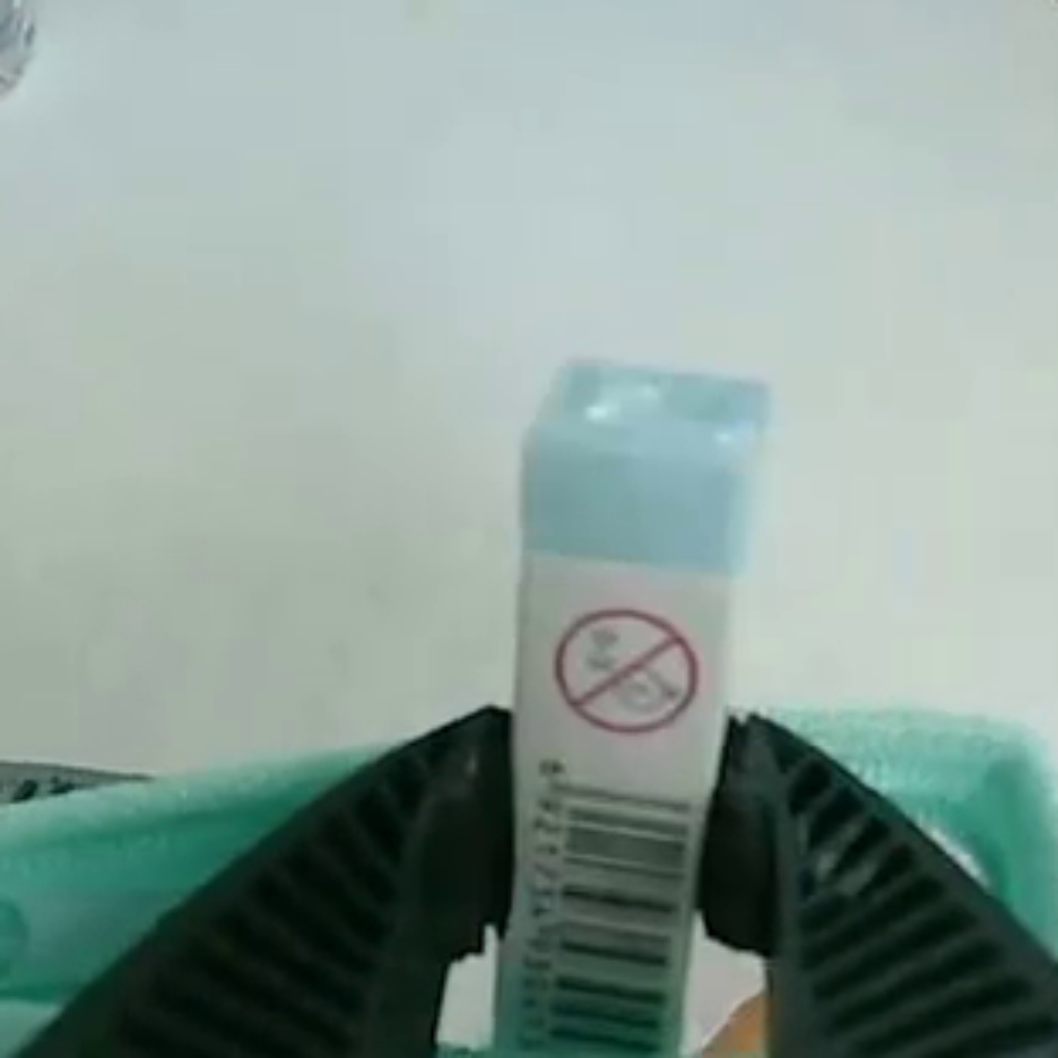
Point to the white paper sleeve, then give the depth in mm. x=629, y=612, 124 millimeters
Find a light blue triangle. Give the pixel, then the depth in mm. This image doesn't seem to have a light blue triangle in it.
